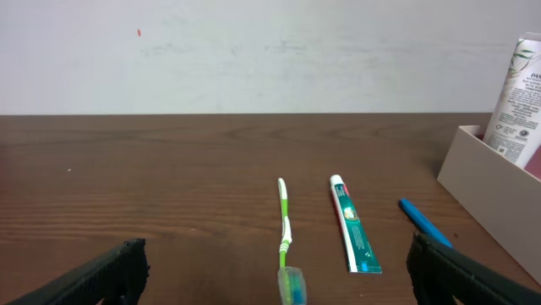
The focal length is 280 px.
> If the tube near column 513, row 130 were pushed sideways until it fit snugly against the toothbrush near column 292, row 285, which way would it travel in the photo, right or left?
left
> Counting pixel columns from the left edge, does the tube near column 513, row 130 come before the middle column?
no
